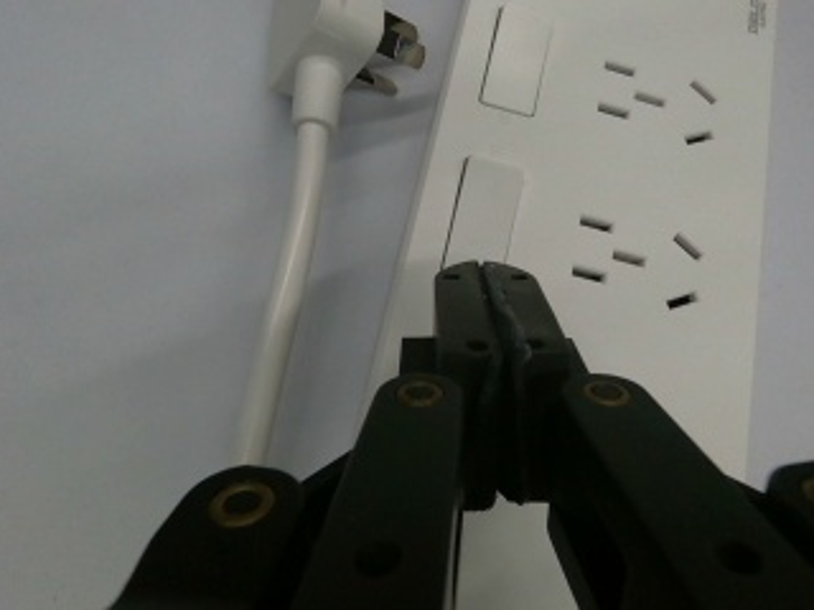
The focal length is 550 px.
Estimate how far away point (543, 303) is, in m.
0.089
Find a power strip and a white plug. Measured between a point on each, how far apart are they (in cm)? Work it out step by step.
Power strip: pixel (593, 179), depth ≈ 13.4 cm
White plug: pixel (329, 31), depth ≈ 12.4 cm
Gap in the image plane ≈ 7.0 cm
Depth gap = 13.4 - 12.4 = 1.0 cm
Straight-line distance = sqrt(gap in the image plane^2 + depth gap^2) = sqrt(7.0^2 + 1.0^2) = 7.1 cm
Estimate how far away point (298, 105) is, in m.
0.127
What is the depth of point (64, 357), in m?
0.131
